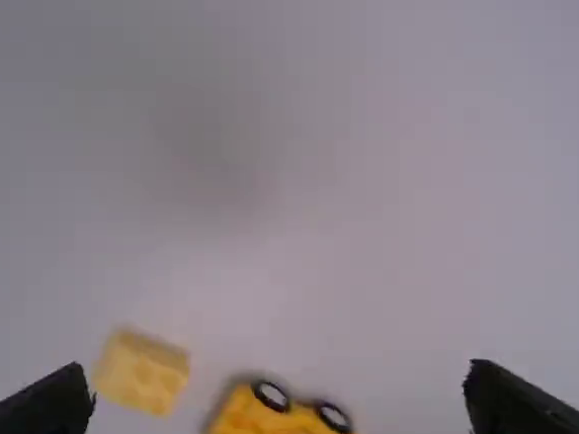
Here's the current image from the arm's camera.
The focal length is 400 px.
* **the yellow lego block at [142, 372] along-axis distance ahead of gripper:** 9.4 centimeters
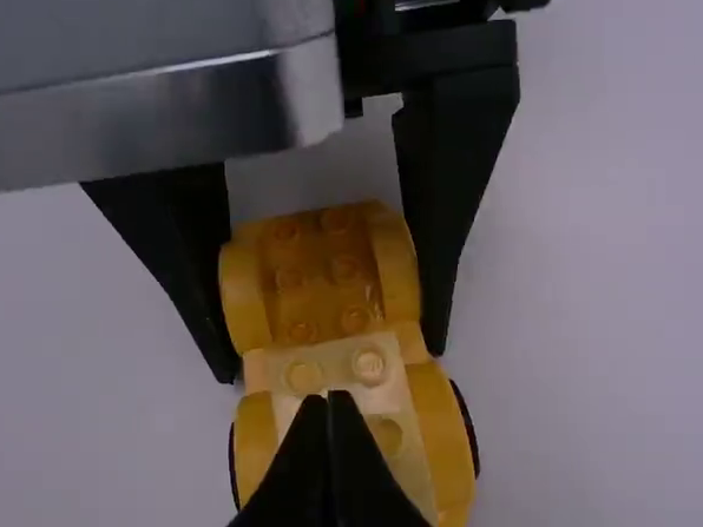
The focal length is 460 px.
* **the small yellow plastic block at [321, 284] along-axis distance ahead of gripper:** 4.0 centimeters
